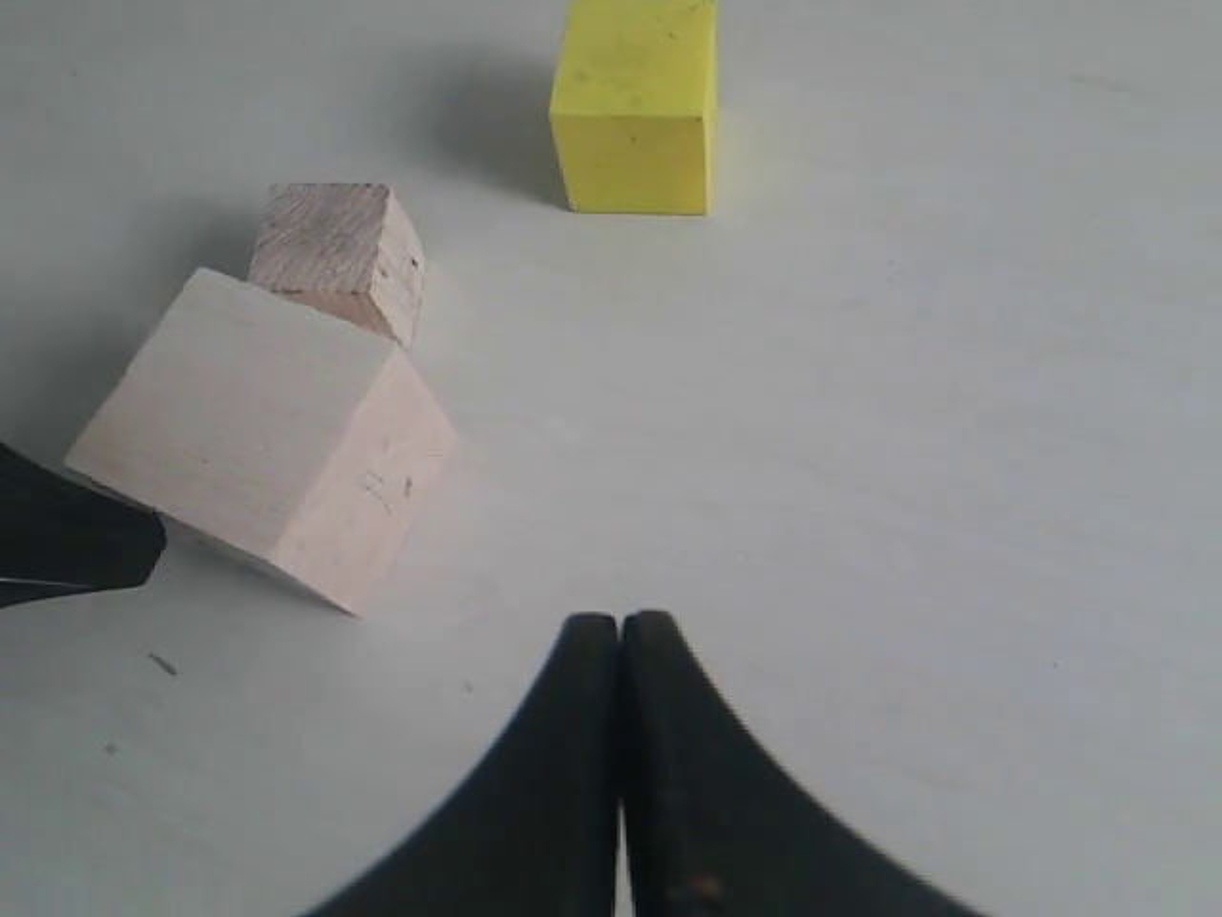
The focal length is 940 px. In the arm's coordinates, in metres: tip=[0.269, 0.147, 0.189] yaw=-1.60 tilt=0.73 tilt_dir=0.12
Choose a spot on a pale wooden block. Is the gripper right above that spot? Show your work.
Pale wooden block: pixel (264, 421)
Spot straight below the gripper: (681, 744)
Offset right in the picture ≈ -0.127 m
Offset up in the picture ≈ 0.093 m
Picture right, in the arm's axes = (cos(yaw), sin(yaw)) = (cos(-1.60), sin(-1.60)) = (-0.029, -1.000)
Picture up, in the arm's axes = (-sin(yaw), cos(yaw)) = (1.000, -0.029)
Move = offset right × picture right + offset up × picture up = -0.127 × (-0.029, -1.000) + 0.093 × (1.000, -0.029) = (0.097, 0.124) m
New position = tip + move = (0.269, 0.147) + (0.097, 0.124) = (0.366, 0.271) m
Length of the move = √(0.097² + 0.124²) = 0.157 m
Lined up (within 0.02 m)? 0.157 ≥ 0.02, so no
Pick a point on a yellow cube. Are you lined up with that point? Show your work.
Yellow cube: pixel (634, 94)
Spot straight below the gripper: (681, 744)
Offset right in the picture ≈ -0.013 m
Offset up in the picture ≈ 0.235 m
Picture right, in the arm's axes = (cos(yaw), sin(yaw)) = (cos(-1.60), sin(-1.60)) = (-0.029, -1.000)
Picture up, in the arm's axes = (-sin(yaw), cos(yaw)) = (1.000, -0.029)
Move = offset right × picture right + offset up × picture up = -0.013 × (-0.029, -1.000) + 0.235 × (1.000, -0.029) = (0.235, 0.006) m
New position = tip + move = (0.269, 0.147) + (0.235, 0.006) = (0.504, 0.153) m
Length of the move = √(0.235² + 0.006²) = 0.235 m
Lined up (within 0.02 m)? 0.235 ≥ 0.02, so no
